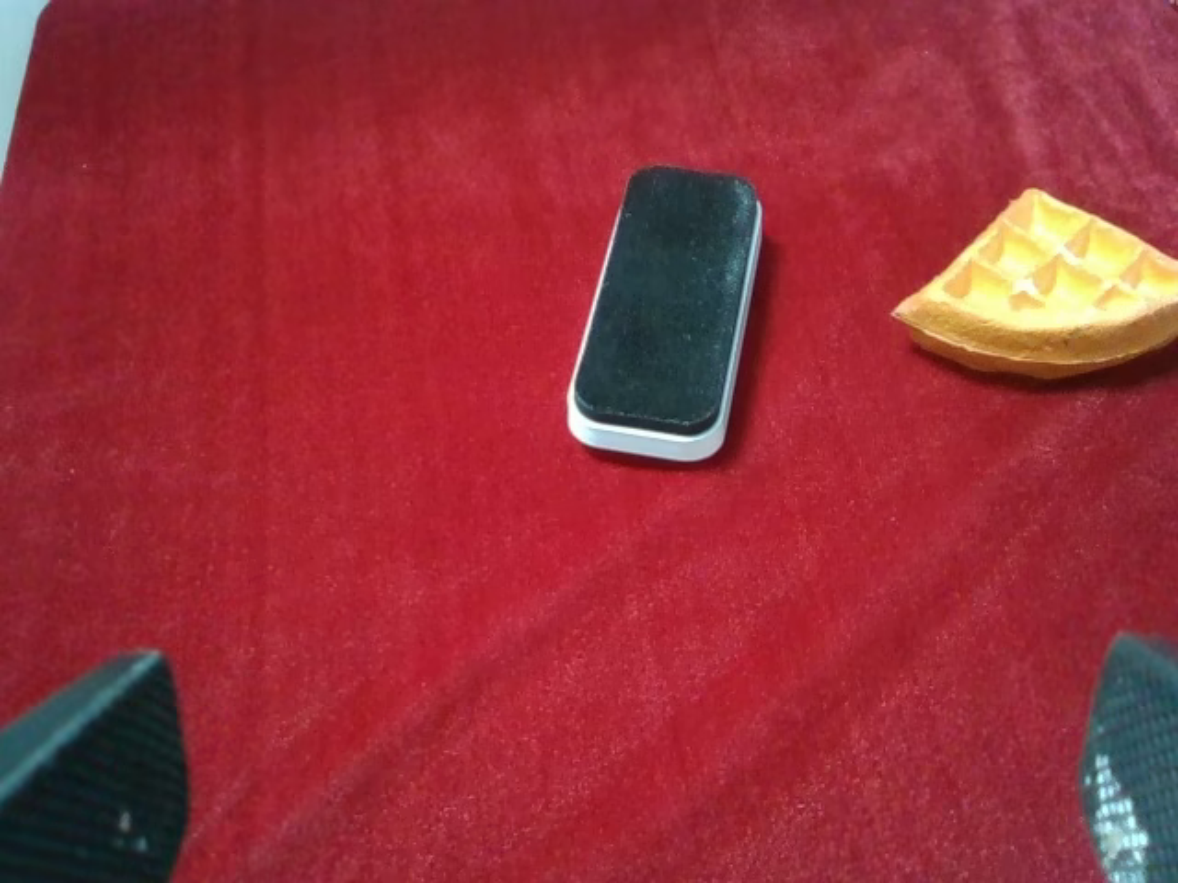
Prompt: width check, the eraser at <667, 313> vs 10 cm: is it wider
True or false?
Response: false

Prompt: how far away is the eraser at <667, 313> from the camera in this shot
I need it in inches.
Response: 16.6 in

